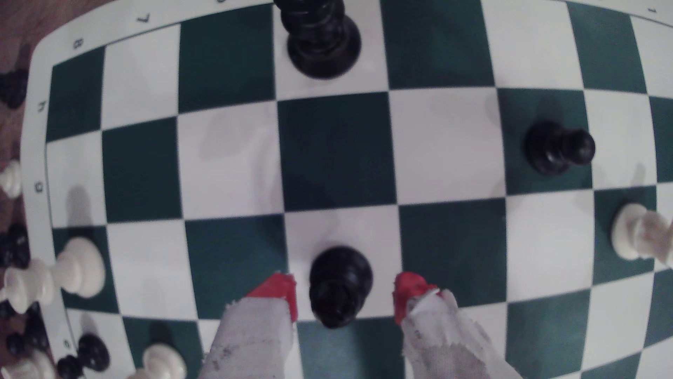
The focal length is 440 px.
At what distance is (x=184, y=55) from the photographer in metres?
0.14

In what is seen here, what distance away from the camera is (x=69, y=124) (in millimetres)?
143

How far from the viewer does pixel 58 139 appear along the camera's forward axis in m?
0.14

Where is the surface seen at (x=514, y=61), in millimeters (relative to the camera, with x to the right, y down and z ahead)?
(57, -49, 137)

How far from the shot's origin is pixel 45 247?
5.78 inches

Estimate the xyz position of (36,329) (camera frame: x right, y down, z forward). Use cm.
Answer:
(-15.8, 6.5, 14.4)

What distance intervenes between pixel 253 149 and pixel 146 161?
1.69 inches

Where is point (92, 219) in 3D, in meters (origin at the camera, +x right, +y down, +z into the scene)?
(-0.106, 0.009, 0.145)

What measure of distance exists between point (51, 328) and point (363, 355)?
152mm

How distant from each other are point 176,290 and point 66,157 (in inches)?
3.02

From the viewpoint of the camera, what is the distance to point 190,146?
5.60 inches

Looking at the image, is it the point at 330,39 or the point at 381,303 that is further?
the point at 381,303

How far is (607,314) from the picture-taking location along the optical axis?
5.55 inches

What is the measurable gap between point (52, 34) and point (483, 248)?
21.5cm

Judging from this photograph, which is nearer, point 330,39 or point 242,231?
point 330,39

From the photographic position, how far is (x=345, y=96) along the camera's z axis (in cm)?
14.0

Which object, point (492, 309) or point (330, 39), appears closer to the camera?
point (330, 39)

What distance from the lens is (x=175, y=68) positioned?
0.462 ft

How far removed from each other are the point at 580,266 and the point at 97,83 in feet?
0.67

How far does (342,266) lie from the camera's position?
0.420 ft
